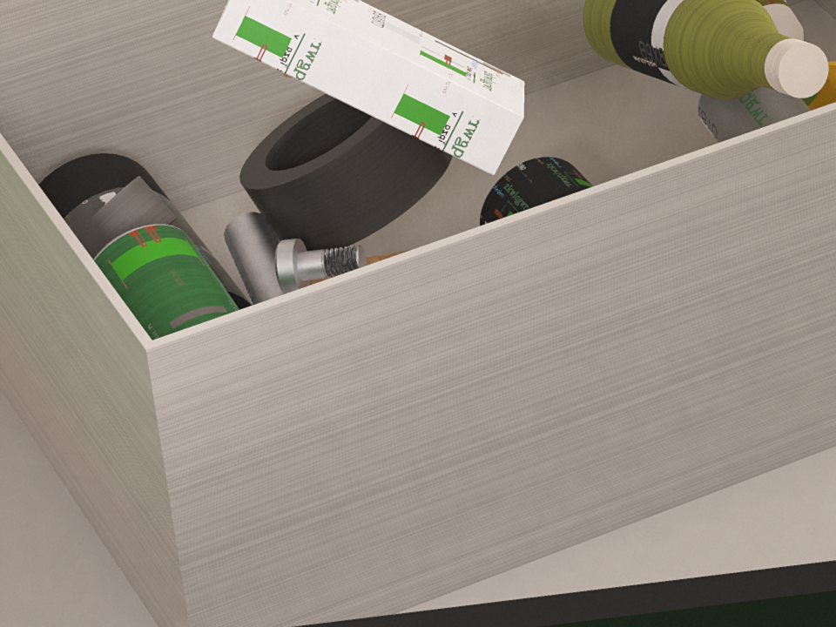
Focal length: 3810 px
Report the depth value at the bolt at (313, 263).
about 2.03 metres
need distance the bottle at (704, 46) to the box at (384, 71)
about 0.21 metres
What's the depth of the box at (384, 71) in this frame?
about 1.99 metres
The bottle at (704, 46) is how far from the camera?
about 2.11 metres
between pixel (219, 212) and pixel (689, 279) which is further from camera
pixel (219, 212)
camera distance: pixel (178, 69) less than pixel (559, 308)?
no
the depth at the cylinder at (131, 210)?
about 2.09 metres
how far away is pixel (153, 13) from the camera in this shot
about 2.22 metres
